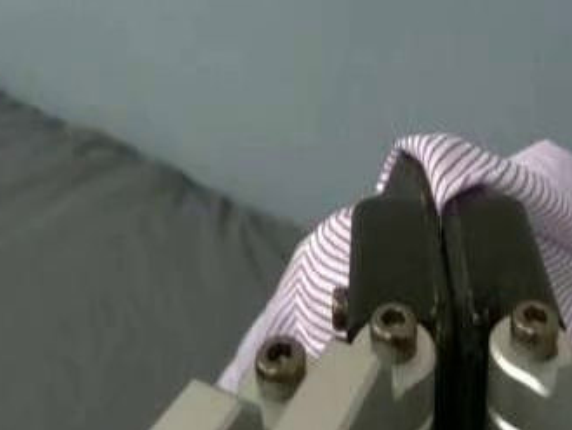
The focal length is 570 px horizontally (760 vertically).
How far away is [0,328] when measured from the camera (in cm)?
69.5

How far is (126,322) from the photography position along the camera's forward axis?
2.195 ft

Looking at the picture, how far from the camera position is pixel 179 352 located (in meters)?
0.626

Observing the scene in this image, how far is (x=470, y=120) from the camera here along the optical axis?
1.695 ft

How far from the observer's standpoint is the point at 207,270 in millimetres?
707

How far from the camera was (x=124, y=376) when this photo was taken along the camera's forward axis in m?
0.617

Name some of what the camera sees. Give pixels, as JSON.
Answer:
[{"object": "lilac striped shirt", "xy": [560, 206]}]

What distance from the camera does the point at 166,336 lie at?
64.6 cm
